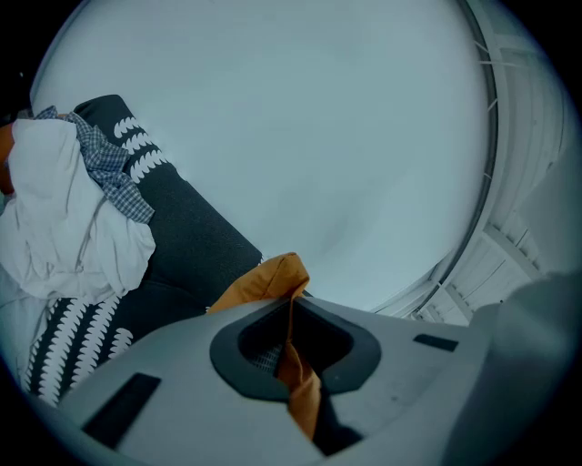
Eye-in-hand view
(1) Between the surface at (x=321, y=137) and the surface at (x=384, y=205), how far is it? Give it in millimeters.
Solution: The distance is about 394 mm.
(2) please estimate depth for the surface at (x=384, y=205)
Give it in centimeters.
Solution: That's 51.9 cm.
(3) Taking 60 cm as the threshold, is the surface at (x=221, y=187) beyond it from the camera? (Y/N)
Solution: N.
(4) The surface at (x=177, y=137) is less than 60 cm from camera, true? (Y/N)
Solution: Y.
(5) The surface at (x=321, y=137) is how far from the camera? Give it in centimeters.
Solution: Somewhere near 34.0 cm.
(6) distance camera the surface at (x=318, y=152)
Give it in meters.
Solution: Maybe 0.363 m.
